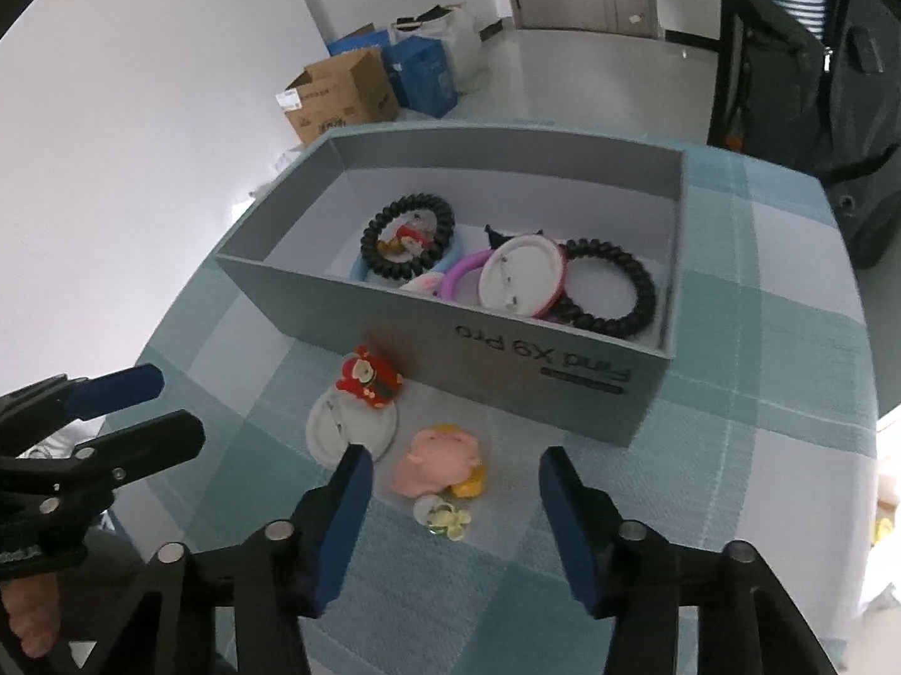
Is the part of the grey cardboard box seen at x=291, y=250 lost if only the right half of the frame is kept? Yes
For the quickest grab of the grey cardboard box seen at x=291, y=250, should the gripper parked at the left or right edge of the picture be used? Left
